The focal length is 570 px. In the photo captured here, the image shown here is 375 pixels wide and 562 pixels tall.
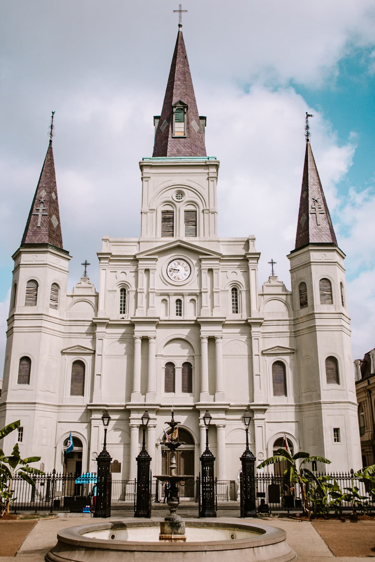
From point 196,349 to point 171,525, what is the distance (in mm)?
21354

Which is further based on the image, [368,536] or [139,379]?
[139,379]

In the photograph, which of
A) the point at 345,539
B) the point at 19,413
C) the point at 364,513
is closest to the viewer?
the point at 345,539

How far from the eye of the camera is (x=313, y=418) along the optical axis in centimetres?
3372

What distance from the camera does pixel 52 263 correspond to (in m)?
36.6

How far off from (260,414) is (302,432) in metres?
2.78

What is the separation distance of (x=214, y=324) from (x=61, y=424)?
36.5 feet

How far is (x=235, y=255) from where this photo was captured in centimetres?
3766

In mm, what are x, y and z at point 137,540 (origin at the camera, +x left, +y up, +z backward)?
(1325, -6916, -15258)

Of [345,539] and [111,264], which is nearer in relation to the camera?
[345,539]

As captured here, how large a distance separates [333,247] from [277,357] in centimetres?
786

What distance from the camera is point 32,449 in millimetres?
32406

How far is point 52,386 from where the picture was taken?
114ft

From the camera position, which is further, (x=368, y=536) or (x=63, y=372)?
(x=63, y=372)

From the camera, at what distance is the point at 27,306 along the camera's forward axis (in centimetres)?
3547

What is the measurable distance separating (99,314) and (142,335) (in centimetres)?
318

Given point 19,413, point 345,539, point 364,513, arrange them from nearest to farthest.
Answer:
point 345,539 → point 364,513 → point 19,413

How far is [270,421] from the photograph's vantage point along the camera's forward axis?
34531mm

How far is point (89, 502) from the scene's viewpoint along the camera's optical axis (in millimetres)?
24922

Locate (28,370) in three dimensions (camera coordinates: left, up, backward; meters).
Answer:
(9.56, -5.35, -34.34)

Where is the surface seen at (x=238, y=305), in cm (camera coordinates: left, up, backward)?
(-330, -155, -3697)

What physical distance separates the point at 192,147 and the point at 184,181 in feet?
11.6

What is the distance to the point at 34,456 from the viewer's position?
31906mm
